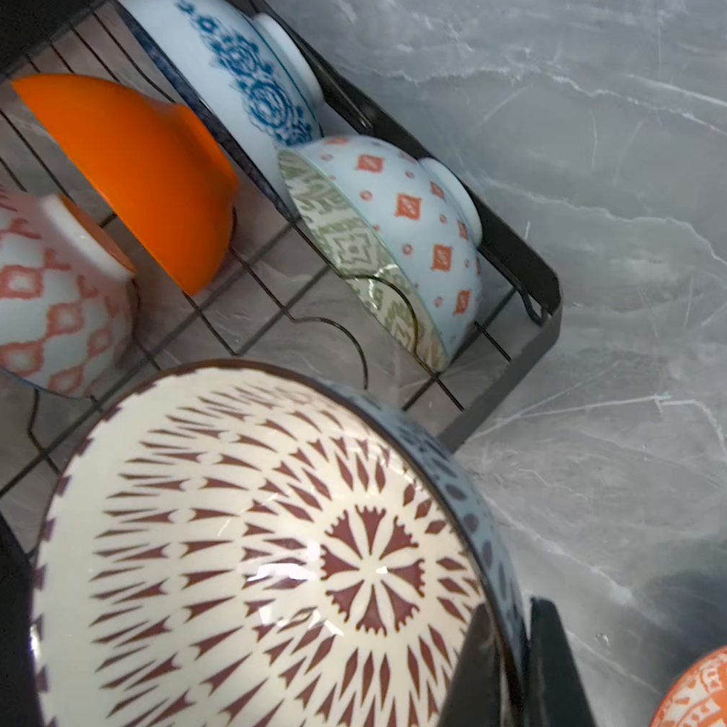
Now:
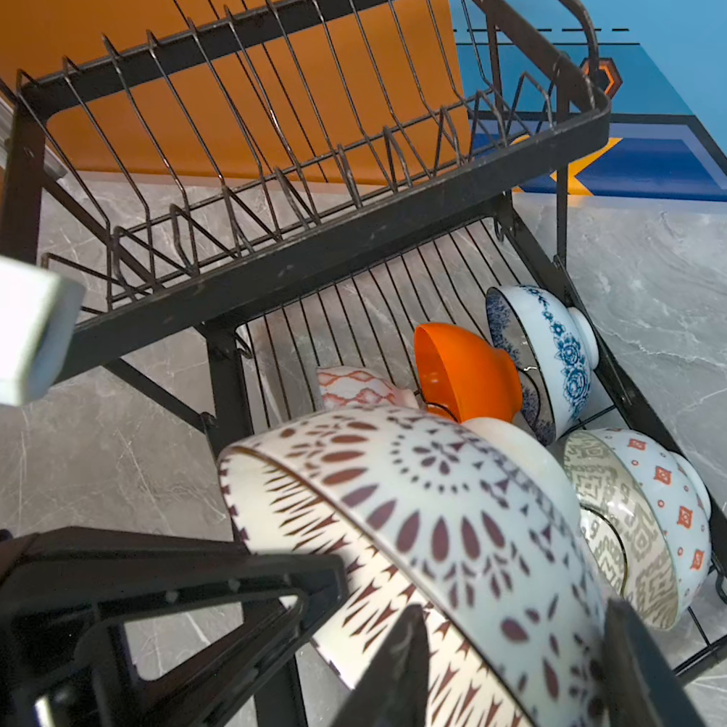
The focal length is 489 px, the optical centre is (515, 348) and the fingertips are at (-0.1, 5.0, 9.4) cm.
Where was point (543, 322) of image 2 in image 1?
[178, 16]
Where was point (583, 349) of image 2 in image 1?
[267, 55]
